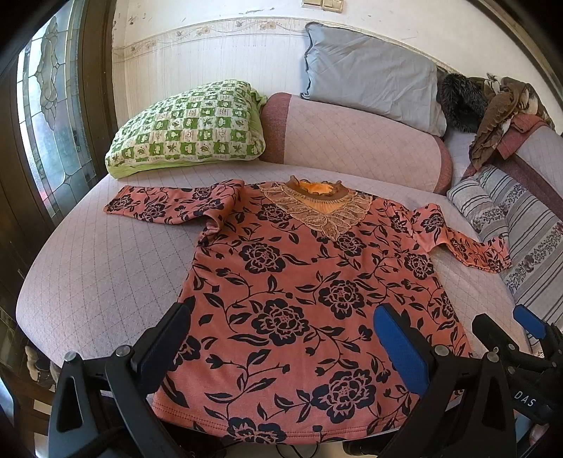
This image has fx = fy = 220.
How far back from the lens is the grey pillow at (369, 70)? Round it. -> roughly 23 inches
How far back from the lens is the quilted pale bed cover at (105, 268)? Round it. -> roughly 12 inches
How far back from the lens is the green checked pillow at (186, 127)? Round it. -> roughly 20 inches
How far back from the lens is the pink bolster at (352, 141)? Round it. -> roughly 25 inches
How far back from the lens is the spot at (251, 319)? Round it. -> roughly 11 inches
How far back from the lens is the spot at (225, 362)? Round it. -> roughly 9 inches
